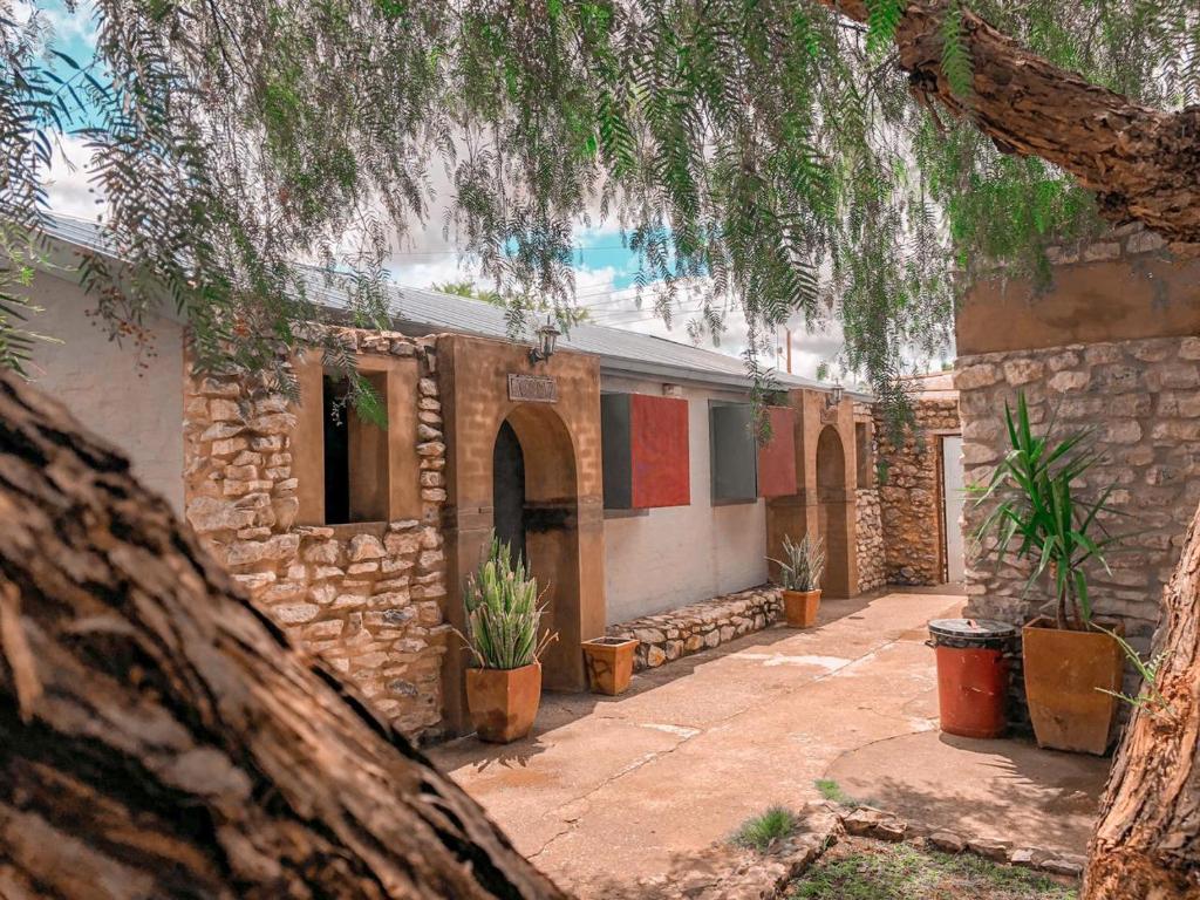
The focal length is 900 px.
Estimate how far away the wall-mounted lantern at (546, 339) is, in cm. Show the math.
Edge pixels: (550, 320), (535, 364)
Real span ≈ 35.3 cm
Span in pixels = √((550 - 535)² + (364 - 320)²) = 46 px
Distance from the camera = focal length · real span / span in pixels = 900 · 35.3 / 46 = 690.7 cm
